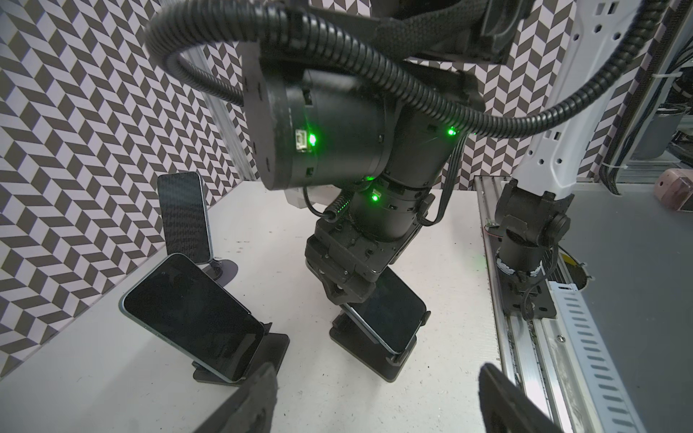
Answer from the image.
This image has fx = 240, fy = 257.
Q: Could you estimate how far the black phone stand at column 357, row 341 is from the fingertips of the gripper?
A: 265 mm
